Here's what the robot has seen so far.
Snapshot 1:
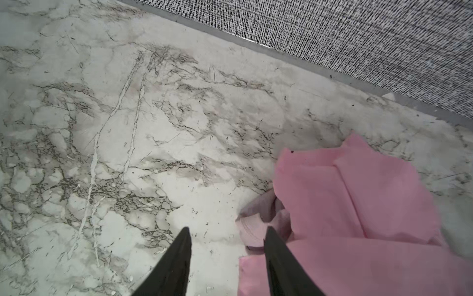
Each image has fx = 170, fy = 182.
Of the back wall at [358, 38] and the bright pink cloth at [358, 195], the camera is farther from the back wall.
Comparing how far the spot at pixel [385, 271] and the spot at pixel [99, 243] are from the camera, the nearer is the spot at pixel [385, 271].
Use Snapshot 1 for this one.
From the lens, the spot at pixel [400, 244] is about 13.5 cm away.
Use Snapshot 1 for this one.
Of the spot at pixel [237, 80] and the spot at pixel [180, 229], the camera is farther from the spot at pixel [237, 80].
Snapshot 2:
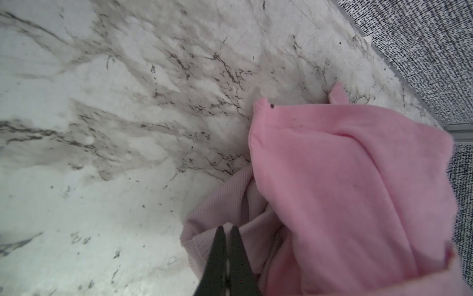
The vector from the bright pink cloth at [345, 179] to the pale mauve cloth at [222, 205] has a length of 8.4 cm.
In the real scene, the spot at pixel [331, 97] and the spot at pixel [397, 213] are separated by 12.2 cm, point to point.
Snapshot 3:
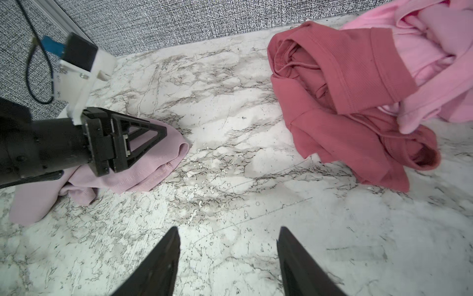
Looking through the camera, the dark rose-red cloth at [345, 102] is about 19.8 cm away.
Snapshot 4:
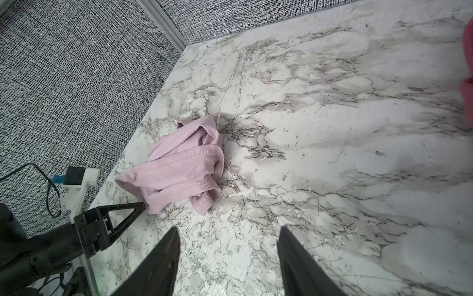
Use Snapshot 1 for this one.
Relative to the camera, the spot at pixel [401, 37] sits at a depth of 23.9 cm.
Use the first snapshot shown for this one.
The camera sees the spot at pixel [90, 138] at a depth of 25.3 cm.
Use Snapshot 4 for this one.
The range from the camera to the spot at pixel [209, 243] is 26.7 cm.
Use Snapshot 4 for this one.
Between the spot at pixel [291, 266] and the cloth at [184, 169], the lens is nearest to the spot at pixel [291, 266].
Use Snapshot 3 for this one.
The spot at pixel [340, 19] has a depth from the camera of 38.1 cm.
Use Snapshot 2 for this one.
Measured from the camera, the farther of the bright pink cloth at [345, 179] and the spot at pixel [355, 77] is the spot at pixel [355, 77].
